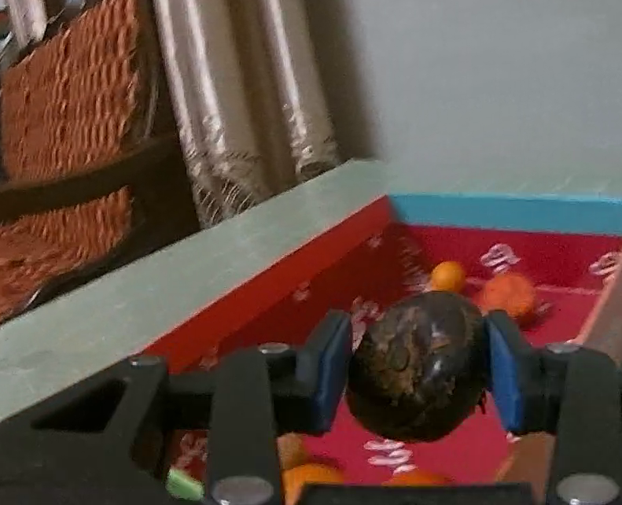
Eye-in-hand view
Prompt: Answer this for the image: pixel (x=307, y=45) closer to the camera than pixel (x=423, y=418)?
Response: Nope

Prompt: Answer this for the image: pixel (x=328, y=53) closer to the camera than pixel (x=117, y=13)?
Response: Yep

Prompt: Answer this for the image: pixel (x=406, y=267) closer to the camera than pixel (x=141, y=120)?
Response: Yep

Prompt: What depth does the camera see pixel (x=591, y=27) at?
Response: 46.4 cm

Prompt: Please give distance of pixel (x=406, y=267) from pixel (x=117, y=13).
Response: 78.0 cm

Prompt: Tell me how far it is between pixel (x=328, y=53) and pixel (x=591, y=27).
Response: 37.9 cm

